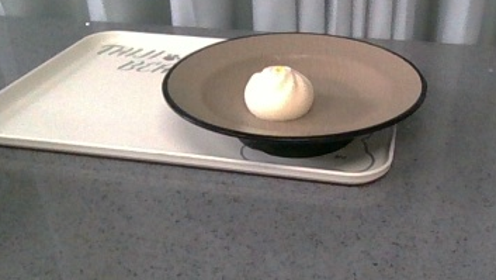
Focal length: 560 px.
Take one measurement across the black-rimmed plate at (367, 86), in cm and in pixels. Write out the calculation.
True size ≈ 21.1 cm
Edge pixels: (163, 94), (425, 94)
Size in the image = 425 - 163 = 262 px
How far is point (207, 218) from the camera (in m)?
0.390
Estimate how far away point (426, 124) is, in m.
0.522
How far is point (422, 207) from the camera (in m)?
0.408
